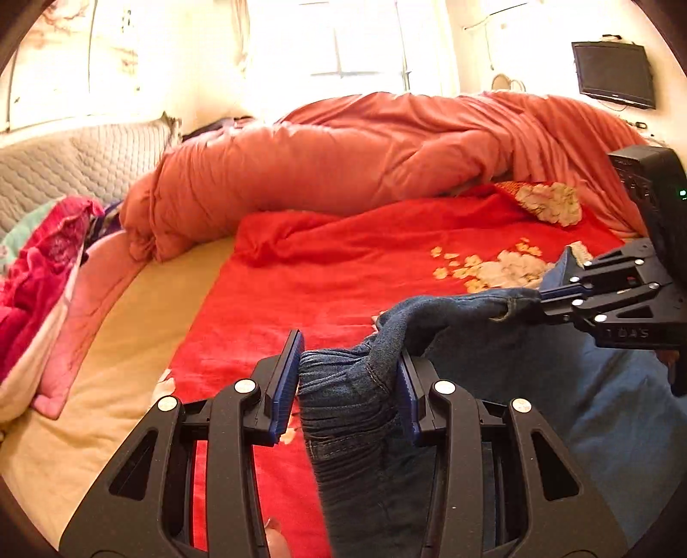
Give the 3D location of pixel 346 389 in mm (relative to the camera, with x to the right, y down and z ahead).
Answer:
(1, 50, 108)

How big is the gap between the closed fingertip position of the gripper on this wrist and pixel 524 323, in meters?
0.128

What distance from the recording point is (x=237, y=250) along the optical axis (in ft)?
1.524

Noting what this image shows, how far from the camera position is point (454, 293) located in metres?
0.313

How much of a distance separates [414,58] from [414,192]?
329.4 cm

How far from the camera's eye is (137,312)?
38.6cm

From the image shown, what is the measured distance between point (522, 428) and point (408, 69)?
3.833m

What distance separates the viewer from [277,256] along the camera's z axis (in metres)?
0.429

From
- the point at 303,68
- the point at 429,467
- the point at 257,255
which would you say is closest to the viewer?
the point at 429,467

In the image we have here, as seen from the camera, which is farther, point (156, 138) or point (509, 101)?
point (156, 138)

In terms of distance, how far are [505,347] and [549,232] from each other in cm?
41.1

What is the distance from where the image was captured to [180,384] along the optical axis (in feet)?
0.714

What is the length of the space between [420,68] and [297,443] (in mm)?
3598

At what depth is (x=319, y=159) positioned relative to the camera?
46.7 cm

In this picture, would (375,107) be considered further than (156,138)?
No

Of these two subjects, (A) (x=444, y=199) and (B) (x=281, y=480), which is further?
(A) (x=444, y=199)

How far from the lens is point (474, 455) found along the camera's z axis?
1.93 inches

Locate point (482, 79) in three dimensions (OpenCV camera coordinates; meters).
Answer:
(1.669, -2.345, 2.188)

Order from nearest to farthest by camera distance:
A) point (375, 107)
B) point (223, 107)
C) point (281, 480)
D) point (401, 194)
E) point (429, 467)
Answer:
point (429, 467), point (281, 480), point (401, 194), point (375, 107), point (223, 107)

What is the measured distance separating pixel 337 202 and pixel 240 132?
0.286 meters

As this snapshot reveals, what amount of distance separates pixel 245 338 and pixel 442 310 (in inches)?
8.69

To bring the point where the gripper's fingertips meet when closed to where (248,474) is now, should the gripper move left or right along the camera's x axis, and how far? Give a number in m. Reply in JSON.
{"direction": "left", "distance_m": 0.023}

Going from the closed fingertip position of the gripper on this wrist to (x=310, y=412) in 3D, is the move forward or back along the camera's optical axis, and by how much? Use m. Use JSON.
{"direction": "back", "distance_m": 0.025}

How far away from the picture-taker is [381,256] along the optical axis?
1.362 ft

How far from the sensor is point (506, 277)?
0.320 metres

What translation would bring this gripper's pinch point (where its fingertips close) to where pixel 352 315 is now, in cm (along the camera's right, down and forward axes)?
(1.1, 1.2, 17.2)

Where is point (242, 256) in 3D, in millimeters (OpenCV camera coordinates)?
(-178, -34, 444)
